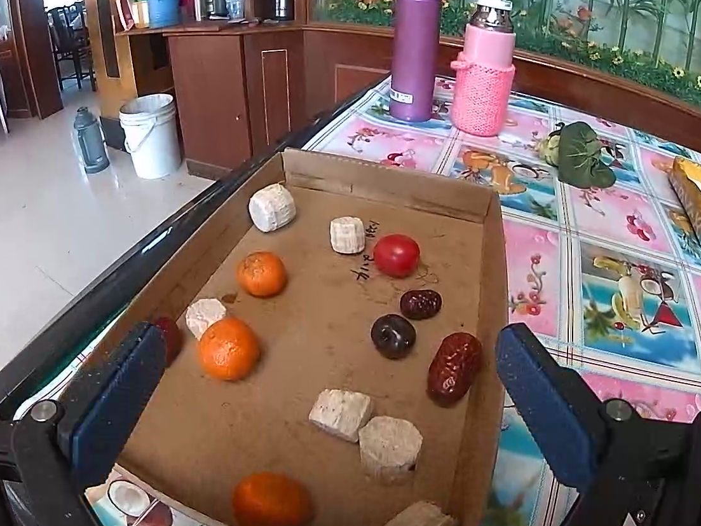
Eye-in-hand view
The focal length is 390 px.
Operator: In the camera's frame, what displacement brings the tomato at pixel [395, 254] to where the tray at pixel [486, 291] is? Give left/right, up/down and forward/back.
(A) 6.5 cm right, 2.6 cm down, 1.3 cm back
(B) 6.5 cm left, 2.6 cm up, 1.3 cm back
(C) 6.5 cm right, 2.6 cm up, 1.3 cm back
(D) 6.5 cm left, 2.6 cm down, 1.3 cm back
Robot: (A) 6.5 cm right, 2.6 cm down, 1.3 cm back
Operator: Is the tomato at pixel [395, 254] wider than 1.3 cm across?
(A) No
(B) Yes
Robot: (B) Yes
